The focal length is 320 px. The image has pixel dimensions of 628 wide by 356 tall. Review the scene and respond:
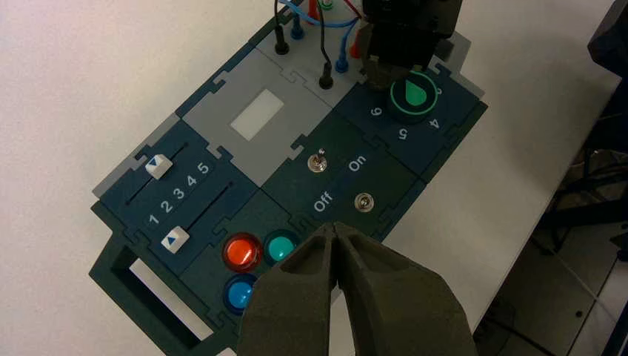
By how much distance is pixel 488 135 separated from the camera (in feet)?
1.25

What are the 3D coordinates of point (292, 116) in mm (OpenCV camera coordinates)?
(-18, -57, 292)

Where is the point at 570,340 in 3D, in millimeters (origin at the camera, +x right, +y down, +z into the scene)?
(332, 209, 409)

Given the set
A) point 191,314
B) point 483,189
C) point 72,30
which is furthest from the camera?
point 72,30

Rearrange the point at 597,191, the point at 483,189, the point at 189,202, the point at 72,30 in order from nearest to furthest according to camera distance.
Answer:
the point at 189,202 < the point at 483,189 < the point at 72,30 < the point at 597,191

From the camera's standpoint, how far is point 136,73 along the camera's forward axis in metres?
0.39

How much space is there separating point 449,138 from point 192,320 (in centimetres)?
30.8

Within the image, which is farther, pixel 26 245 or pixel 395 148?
pixel 26 245

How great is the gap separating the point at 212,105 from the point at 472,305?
1.098 ft

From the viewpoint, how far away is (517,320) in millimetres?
504

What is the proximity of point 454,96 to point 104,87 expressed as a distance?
0.40m

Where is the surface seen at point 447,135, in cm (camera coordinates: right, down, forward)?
(12.2, -3.9, 28.8)

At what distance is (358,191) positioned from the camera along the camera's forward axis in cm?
27.7

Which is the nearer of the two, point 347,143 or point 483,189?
point 347,143

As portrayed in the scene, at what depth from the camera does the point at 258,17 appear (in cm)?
41.2

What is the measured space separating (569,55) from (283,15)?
1.198 feet

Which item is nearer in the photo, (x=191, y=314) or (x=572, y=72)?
(x=191, y=314)

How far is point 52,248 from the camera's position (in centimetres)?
34.6

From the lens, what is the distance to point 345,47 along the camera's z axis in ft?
0.93

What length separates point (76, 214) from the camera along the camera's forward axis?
355mm

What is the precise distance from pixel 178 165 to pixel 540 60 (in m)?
0.45

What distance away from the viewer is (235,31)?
0.41m

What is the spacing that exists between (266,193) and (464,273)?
0.23 meters
